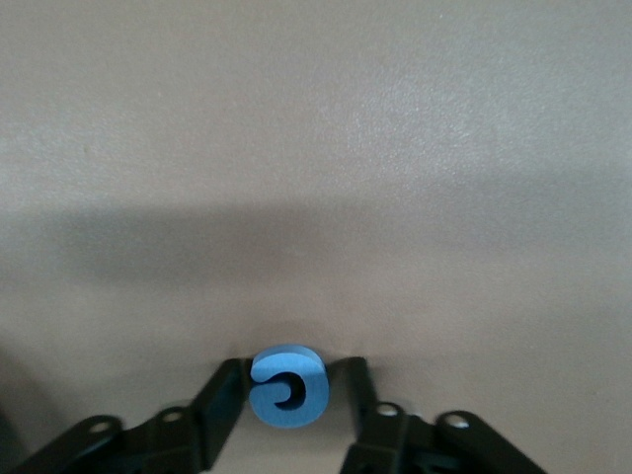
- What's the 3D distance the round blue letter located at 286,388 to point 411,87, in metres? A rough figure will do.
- ~0.12m
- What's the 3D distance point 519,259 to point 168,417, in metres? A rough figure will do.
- ~0.14m
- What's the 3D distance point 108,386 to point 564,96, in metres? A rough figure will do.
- ~0.21m
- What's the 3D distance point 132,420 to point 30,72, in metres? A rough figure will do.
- ~0.14m
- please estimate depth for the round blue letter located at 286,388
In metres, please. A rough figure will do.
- ~0.15m
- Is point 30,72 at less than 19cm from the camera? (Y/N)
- Y
